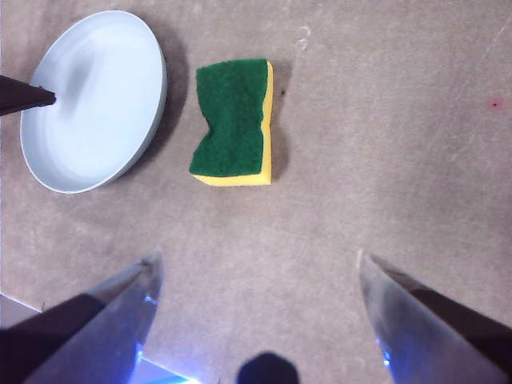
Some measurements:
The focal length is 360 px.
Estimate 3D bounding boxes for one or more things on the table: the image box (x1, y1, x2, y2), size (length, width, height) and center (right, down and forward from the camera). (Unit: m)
green and yellow sponge: [190, 59, 273, 186], [0.101, 0.066, 0.037], [-0.015, -0.055, 0.307] m

